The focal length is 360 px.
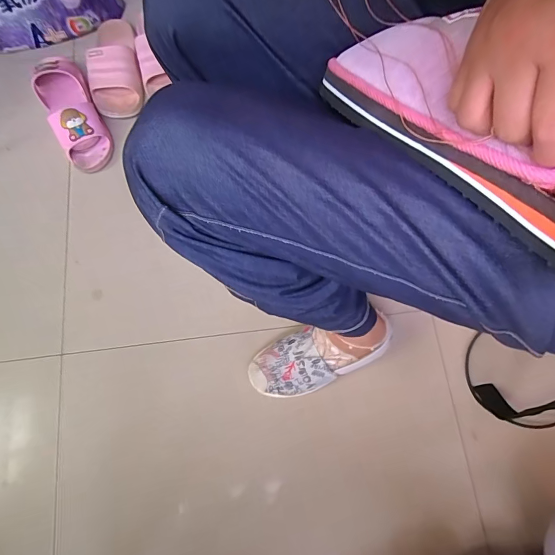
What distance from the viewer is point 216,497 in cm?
54.3

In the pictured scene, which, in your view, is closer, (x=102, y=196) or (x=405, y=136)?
(x=405, y=136)

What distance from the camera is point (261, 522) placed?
0.535m

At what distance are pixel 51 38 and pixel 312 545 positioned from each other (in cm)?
106.2

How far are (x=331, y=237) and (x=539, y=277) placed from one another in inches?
5.75

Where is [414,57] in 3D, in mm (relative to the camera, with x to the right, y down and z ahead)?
(92, -148, 240)

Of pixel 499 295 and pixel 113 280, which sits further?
pixel 113 280

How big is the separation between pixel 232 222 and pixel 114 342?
1.448ft

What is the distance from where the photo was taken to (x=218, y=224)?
0.769ft

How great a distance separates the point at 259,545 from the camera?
523 millimetres

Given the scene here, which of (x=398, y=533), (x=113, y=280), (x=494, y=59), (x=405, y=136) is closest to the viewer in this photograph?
(x=494, y=59)

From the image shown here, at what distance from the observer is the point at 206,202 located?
226 millimetres

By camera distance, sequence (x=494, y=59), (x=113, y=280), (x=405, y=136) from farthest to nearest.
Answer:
1. (x=113, y=280)
2. (x=405, y=136)
3. (x=494, y=59)

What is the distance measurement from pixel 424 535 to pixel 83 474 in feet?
1.692

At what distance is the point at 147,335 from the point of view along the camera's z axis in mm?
587

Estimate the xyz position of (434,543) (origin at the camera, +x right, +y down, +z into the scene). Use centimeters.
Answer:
(22.8, 38.6, 51.8)

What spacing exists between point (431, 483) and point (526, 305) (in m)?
0.432

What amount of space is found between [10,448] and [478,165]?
0.704m

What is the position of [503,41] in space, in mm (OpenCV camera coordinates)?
(111, -116, 175)

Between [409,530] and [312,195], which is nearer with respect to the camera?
[312,195]

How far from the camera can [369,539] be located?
20.74 inches

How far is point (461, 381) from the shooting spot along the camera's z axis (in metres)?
0.585

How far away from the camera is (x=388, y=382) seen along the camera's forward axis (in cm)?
60.3
